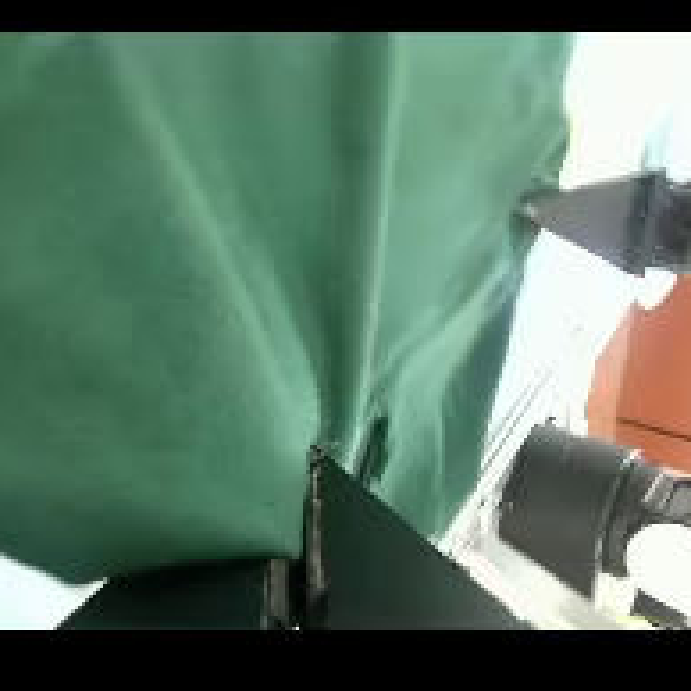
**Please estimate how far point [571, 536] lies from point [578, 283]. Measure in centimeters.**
The distance is about 20.8 cm.

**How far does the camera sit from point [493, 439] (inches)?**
Maybe 23.1 in.

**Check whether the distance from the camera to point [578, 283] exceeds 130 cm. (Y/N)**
N

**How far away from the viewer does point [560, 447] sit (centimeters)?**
About 62.5 cm.

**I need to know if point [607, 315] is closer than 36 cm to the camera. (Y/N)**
N

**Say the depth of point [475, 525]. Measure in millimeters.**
I'd say 586 mm.

